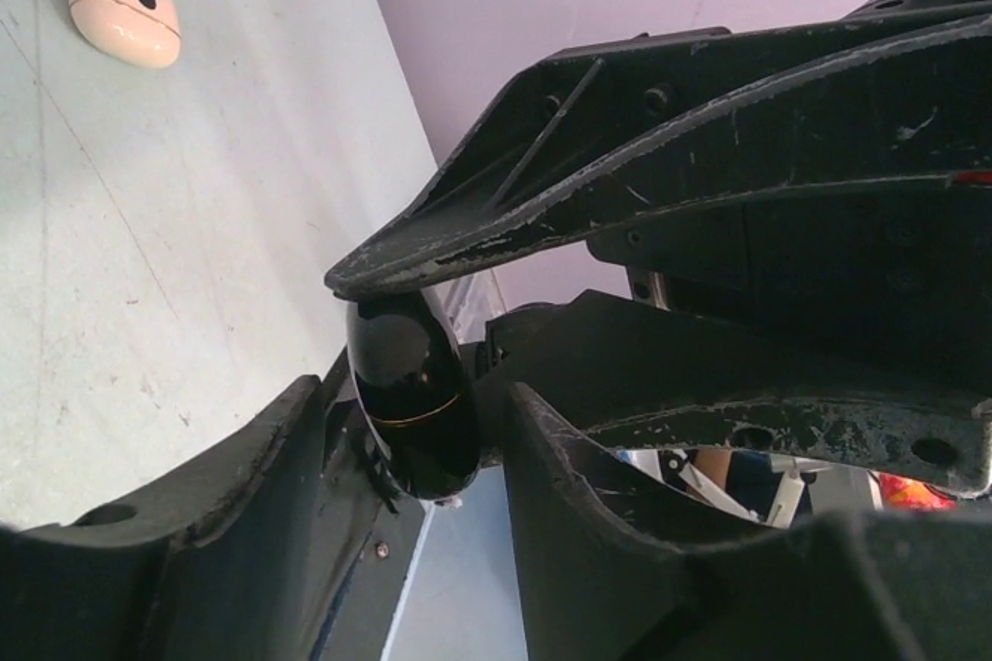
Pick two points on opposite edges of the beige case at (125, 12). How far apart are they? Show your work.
Physical span ≈ 4.6 cm
Endpoints: (70, 12), (175, 12)
Span in the image = 175 - 70 = 105 px
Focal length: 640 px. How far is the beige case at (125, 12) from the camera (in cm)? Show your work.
Depth = focal length * physical span / span in the image = 640 * 4.6 / 105 = 28.0 cm
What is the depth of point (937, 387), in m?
0.12
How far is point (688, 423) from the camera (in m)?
0.14
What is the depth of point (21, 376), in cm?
22.6
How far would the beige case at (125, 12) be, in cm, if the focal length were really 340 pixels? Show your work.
Depth = focal length * physical span / span in the image = 340 * 4.6 / 105 = 14.9 cm
